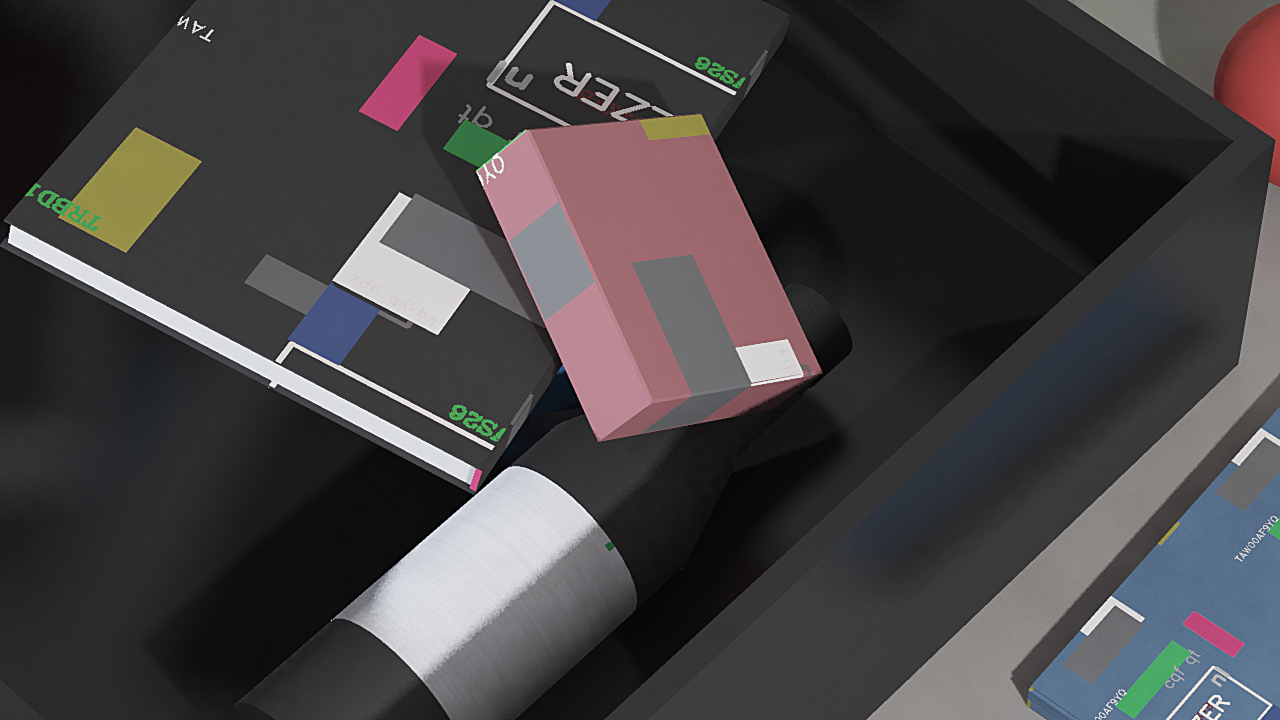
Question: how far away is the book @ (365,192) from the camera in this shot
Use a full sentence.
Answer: Seen from the camera, the book @ (365,192) lies at a depth of 114.8 cm.

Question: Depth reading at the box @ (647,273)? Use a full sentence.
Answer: In camera coordinates, the box @ (647,273) has a depth of 111.7 cm.

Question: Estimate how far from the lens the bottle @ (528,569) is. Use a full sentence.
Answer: The distance between the lens and the bottle @ (528,569) is 112.8 cm.

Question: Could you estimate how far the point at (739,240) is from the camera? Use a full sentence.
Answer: From the lens, the point at (739,240) is about 115.3 cm away.

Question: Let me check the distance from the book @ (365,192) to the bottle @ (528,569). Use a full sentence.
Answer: The distance from the book @ (365,192) to the bottle @ (528,569) is 12.8 cm.

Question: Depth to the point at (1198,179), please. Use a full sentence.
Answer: As far as I can tell, the point at (1198,179) is 112.9 cm from the camera.

